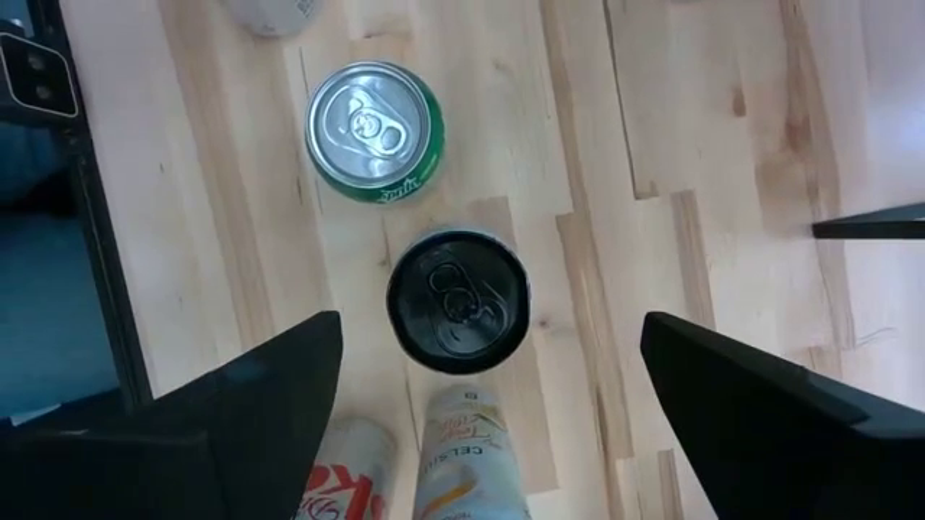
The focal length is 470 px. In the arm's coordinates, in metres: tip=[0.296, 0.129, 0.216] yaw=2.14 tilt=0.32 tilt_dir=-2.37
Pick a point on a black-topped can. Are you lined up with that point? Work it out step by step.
Black-topped can: pixel (458, 302)
Going straight down, the gripper lands at: (498, 296)
Offset right in the picture ≈ -0.015 m
Offset up in the picture ≈ -0.002 m
Picture right, in the arm's axes = (cos(yaw), sin(yaw)) = (cos(2.14), sin(2.14)) = (-0.539, 0.842)
Picture up, in the arm's axes = (-sin(yaw), cos(yaw)) = (-0.842, -0.539)
Move = offset right × picture right + offset up × picture up = -0.015 × (-0.539, 0.842) + (-0.002) × (-0.842, -0.539) = (0.010, -0.012) m
Goal = tip + move = (0.296, 0.129) + (0.010, -0.012) = (0.306, 0.117) m
Length of the move = √(0.010² + (-0.012)²) = 0.016 m
Lined up (within 0.02 m)? 0.016 < 0.02, so yes
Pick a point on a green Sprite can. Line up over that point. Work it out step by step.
Green Sprite can: pixel (373, 127)
Going straight down, the gripper lands at: (498, 296)
Offset right in the picture ≈ -0.054 m
Offset up in the picture ≈ 0.069 m
Picture right, in the arm's axes = (cos(yaw), sin(yaw)) = (cos(2.14), sin(2.14)) = (-0.539, 0.842)
Picture up, in the arm's axes = (-sin(yaw), cos(yaw)) = (-0.842, -0.539)
Move = offset right × picture right + offset up × picture up = -0.054 × (-0.539, 0.842) + 0.069 × (-0.842, -0.539) = (-0.029, -0.083) m
Goal = tip + move = (0.296, 0.129) + (-0.029, -0.083) = (0.267, 0.046) m
Length of the move = √((-0.029)² + (-0.083)²) = 0.088 m
Lined up already (within 0.02 m)? 0.088 ≥ 0.02, so no
